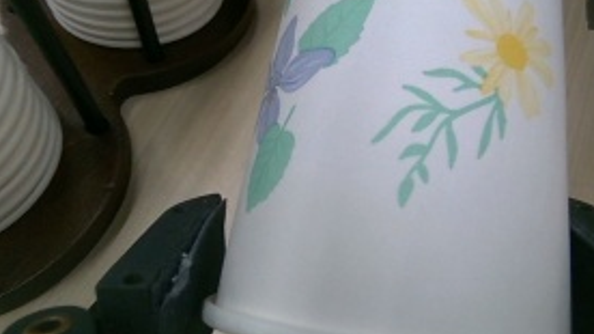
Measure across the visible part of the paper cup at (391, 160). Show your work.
Real size ≈ 4.4 cm
Edges: (252, 160), (567, 160)
Size in pixels = 567 - 252 = 315 px
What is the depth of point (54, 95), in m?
0.173
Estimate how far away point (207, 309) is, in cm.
6.5
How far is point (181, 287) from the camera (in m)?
0.068
